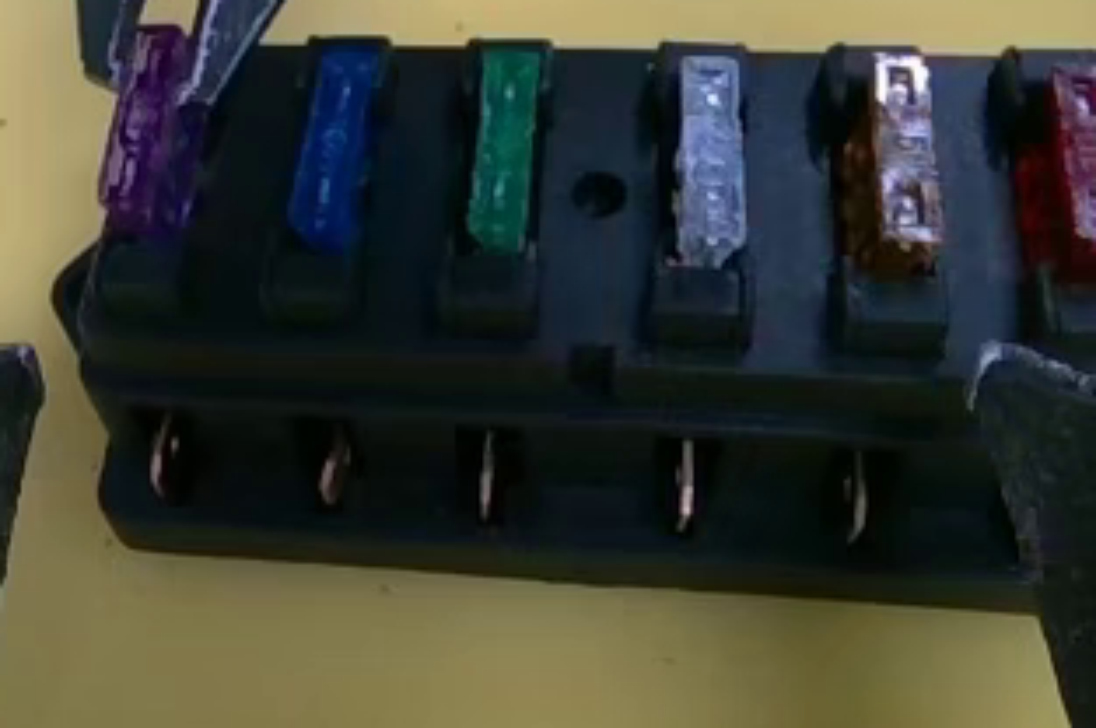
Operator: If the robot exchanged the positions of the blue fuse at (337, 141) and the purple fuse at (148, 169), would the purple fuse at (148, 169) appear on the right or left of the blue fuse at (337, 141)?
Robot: Right
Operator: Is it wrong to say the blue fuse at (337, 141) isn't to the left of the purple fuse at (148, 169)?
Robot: No
